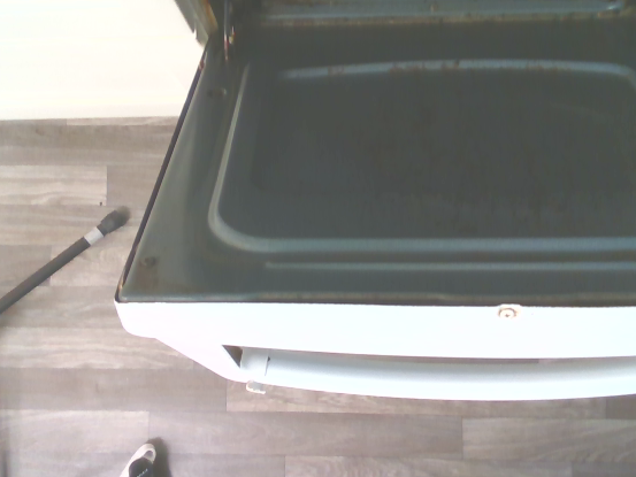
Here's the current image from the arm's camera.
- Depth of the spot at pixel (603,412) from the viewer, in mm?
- Approx. 1099 mm
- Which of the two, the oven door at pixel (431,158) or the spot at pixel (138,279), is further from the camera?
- The oven door at pixel (431,158)
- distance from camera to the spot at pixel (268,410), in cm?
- Approx. 111.8 cm
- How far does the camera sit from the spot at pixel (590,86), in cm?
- Approx. 53.9 cm
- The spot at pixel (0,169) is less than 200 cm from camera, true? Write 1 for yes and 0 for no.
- 1
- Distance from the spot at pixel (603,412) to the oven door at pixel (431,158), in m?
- Approx. 0.778 m
